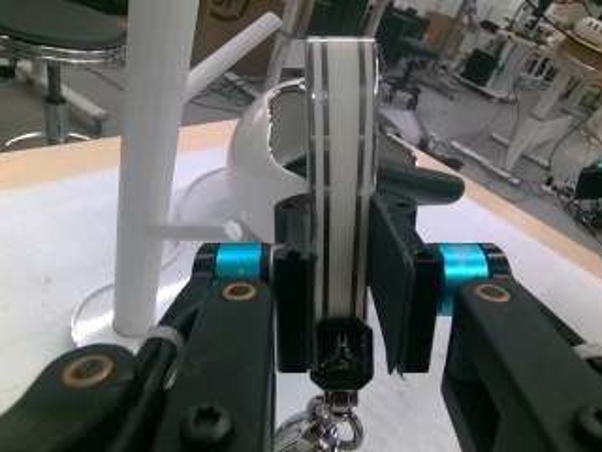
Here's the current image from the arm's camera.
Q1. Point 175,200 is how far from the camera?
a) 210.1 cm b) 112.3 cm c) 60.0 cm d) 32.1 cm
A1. d)

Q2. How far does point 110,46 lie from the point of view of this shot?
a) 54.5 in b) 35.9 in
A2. b)

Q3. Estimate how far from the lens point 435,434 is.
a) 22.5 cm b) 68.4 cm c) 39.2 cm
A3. a)

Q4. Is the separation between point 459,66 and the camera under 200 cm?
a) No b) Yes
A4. a)

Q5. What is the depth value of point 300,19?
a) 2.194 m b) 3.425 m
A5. a)

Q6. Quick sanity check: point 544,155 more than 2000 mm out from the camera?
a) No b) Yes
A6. b)

